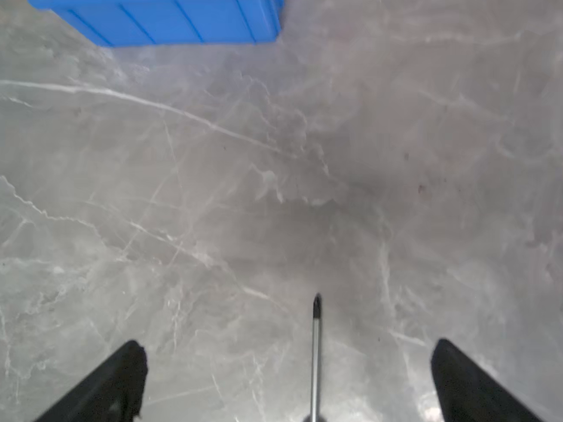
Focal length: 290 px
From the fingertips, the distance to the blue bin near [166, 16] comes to 23.0 centimetres.
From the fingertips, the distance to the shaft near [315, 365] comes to 10.3 centimetres.
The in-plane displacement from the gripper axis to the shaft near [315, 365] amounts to 2.4 centimetres right and 8.5 centimetres down.
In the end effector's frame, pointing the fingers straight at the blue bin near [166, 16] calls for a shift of 8.3 centimetres left and 10.0 centimetres up.
